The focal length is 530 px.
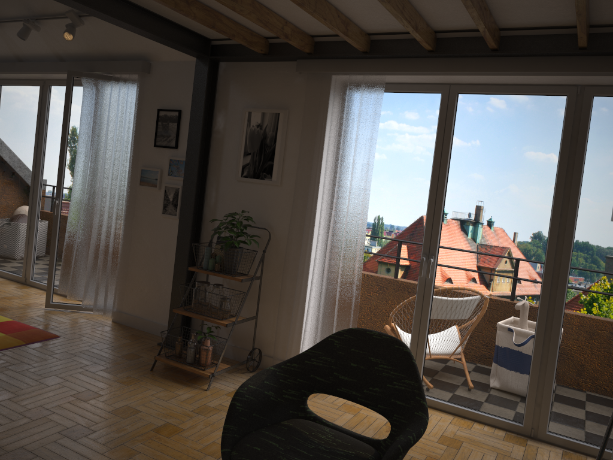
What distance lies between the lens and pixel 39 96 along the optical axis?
578cm

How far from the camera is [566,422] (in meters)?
3.31

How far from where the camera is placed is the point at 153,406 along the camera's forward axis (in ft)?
10.6

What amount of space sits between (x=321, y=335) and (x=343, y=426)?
2.19ft

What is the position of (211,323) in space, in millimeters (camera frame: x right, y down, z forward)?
(-777, 951, 4342)

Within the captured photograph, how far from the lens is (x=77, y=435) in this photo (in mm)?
2786

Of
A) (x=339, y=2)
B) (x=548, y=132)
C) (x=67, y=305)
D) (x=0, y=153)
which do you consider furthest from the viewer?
(x=0, y=153)

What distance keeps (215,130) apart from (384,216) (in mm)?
1557

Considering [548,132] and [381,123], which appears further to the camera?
[381,123]

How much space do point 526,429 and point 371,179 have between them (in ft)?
6.23

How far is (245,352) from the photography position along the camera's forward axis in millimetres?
4157

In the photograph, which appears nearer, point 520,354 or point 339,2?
point 339,2

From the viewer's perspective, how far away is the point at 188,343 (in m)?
3.78

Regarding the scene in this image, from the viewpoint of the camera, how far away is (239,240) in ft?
12.7

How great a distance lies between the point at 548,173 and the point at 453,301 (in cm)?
105

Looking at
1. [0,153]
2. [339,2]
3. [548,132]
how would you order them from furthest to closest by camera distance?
[0,153], [548,132], [339,2]

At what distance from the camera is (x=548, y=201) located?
338 centimetres

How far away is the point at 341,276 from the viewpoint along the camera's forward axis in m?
3.69

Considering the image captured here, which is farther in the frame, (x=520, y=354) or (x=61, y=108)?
(x=61, y=108)

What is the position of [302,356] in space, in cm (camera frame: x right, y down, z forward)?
(-2, 67, 239)

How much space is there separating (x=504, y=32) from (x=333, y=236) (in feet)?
5.56

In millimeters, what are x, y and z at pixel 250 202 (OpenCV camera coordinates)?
(-441, -42, 4180)

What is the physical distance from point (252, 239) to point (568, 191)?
215 centimetres
